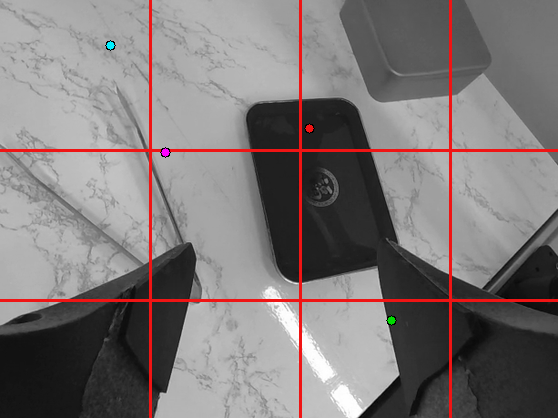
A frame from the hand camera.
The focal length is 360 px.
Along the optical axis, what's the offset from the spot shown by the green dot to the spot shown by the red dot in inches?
14.4 inches

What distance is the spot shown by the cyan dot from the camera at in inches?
18.2 inches

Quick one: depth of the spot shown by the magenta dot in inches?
17.2 inches

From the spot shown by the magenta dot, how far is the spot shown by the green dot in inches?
14.7 inches

